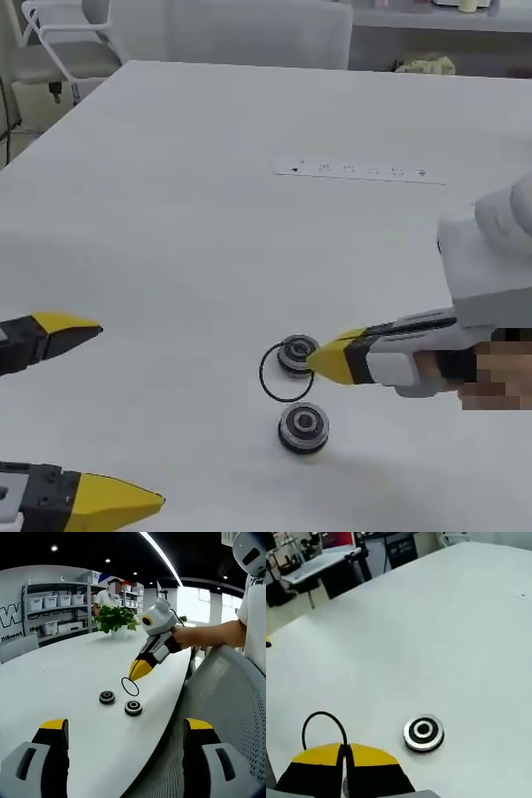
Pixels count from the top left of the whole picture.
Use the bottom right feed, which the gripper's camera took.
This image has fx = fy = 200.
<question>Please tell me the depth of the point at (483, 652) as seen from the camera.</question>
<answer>294mm</answer>
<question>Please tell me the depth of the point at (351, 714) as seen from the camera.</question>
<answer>248mm</answer>
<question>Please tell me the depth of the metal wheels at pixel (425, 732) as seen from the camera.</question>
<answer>196mm</answer>
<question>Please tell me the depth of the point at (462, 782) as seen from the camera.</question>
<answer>166mm</answer>
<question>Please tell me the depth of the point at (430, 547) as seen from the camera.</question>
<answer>2072mm</answer>
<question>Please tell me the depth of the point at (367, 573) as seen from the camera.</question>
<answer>756mm</answer>
